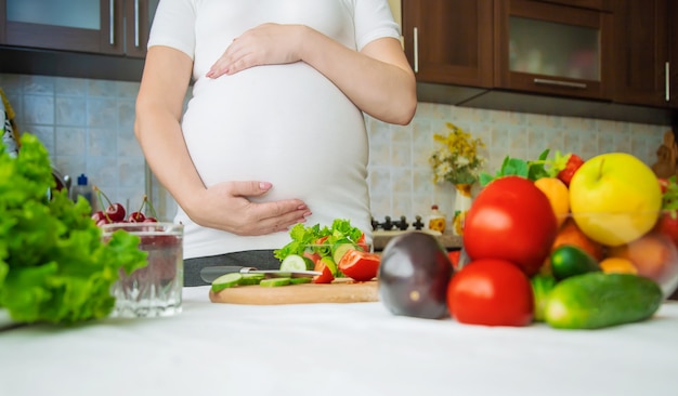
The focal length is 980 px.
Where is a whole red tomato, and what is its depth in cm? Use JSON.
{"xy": [510, 224], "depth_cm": 82.5}
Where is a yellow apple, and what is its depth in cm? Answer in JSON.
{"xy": [614, 198], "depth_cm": 84.6}
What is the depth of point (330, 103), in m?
1.56
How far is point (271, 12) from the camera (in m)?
1.64
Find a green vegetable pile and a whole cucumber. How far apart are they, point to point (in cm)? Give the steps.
Green vegetable pile: at (317, 234), depth ≈ 133.2 cm
Whole cucumber: at (601, 301), depth ≈ 79.9 cm
Offset in the image plane ≈ 24.5 cm
Depth offset = 133.2 - 79.9 = 53.3 cm
Total distance = sqrt(offset in the image plane^2 + depth offset^2) = sqrt(24.5^2 + 53.3^2) = 58.7 cm
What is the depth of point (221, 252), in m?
1.51
